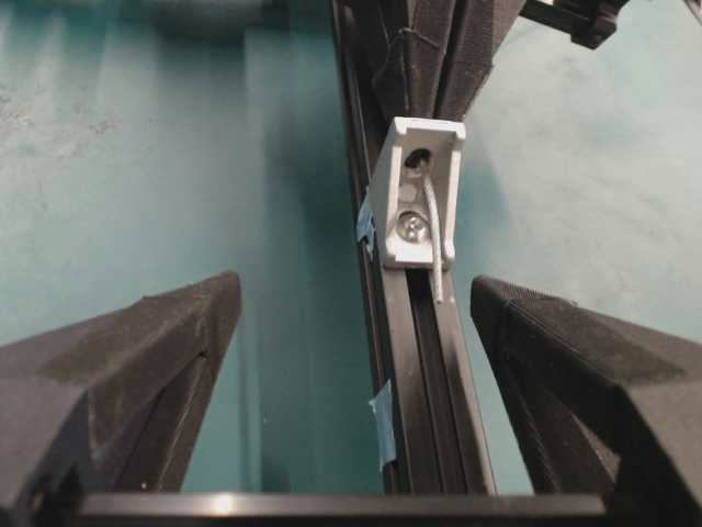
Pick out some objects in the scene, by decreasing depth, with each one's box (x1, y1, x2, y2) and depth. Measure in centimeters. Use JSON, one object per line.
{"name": "blue tape piece", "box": [356, 189, 375, 259], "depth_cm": 19.9}
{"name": "silver screw", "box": [397, 211, 429, 244], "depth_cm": 18.8}
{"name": "white metal bracket", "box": [369, 117, 466, 269], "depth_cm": 18.4}
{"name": "blue tape piece", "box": [369, 380, 396, 472], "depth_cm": 17.1}

